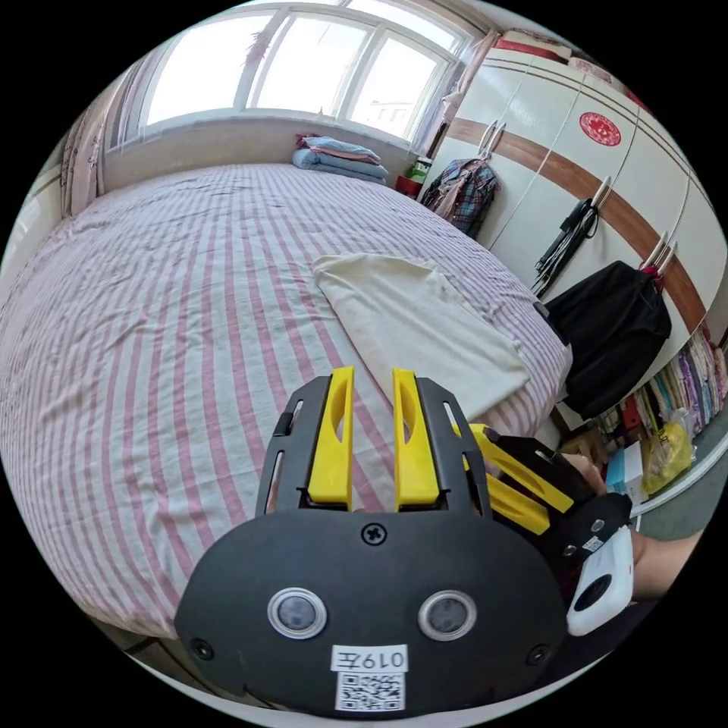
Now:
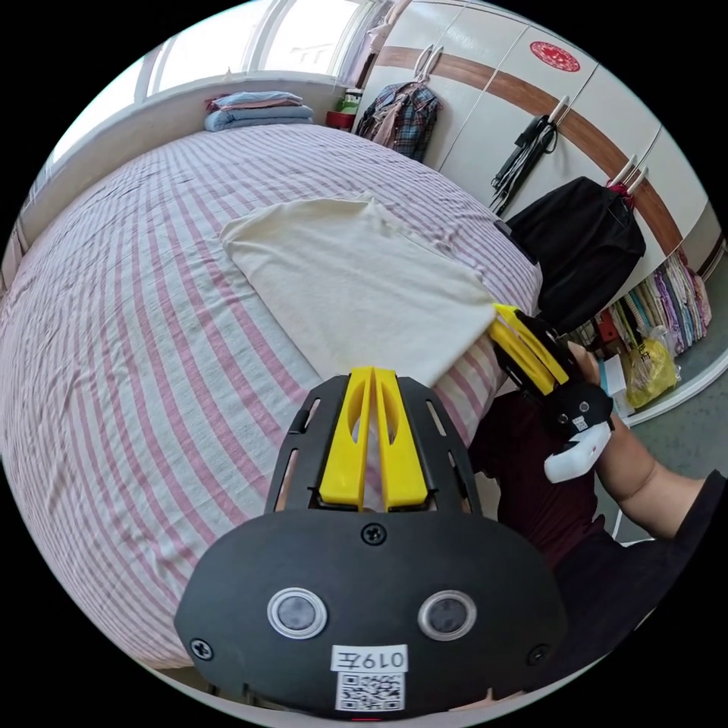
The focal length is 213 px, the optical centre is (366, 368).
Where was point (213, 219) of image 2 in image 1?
[303, 249]
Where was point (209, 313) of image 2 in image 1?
[295, 321]
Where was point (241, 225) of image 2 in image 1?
[333, 261]
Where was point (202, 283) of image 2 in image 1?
[292, 297]
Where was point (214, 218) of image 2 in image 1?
[305, 249]
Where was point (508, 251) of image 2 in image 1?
[543, 330]
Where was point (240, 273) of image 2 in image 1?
[325, 299]
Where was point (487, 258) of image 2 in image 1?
[524, 334]
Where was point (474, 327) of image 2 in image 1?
[506, 387]
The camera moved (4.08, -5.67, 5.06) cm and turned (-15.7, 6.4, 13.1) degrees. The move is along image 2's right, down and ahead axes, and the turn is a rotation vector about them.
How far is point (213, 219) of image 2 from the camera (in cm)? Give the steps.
Same point in image 1: (303, 249)
Lens distortion: too large to triangulate
Estimated depth: about 32.8 cm
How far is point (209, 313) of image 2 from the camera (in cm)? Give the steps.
Same point in image 1: (295, 321)
Lens distortion: too large to triangulate
Estimated depth: about 25.2 cm
